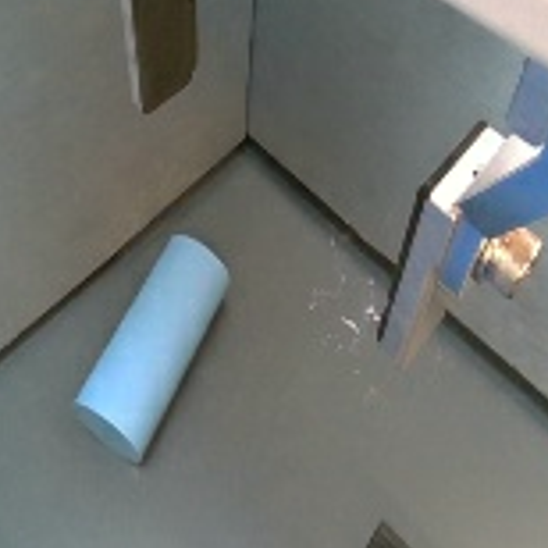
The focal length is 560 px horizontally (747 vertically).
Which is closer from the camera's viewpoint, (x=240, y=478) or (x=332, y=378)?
(x=240, y=478)

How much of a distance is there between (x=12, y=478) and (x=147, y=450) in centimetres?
7.2

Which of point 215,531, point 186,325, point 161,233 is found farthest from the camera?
point 161,233

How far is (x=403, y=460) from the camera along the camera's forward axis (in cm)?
30.4

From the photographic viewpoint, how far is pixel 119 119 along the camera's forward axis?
35.2 cm

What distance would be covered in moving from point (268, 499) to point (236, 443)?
0.030 metres

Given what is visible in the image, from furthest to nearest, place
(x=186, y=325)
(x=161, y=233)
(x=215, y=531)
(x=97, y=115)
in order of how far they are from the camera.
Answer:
(x=161, y=233) > (x=97, y=115) > (x=186, y=325) > (x=215, y=531)

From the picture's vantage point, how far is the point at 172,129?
37.4 cm

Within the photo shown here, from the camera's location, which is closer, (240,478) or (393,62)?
(240,478)

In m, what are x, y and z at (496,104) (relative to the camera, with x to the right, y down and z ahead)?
(0.129, -0.074, 0.336)

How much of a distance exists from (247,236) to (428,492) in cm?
16.5

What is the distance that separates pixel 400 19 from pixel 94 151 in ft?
0.667

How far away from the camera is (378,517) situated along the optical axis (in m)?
0.288

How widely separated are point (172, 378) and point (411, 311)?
0.644ft

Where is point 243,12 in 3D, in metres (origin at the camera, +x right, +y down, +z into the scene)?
(-0.022, -0.141, 0.405)

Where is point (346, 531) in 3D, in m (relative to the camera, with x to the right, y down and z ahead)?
(0.037, 0.099, 0.283)

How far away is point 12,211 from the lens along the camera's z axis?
1.033ft

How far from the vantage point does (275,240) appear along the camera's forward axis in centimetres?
37.5

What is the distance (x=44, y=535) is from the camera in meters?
0.271

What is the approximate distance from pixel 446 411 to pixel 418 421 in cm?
1.8

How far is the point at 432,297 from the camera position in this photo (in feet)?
0.415

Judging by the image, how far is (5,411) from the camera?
30.2 centimetres

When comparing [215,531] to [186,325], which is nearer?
[215,531]
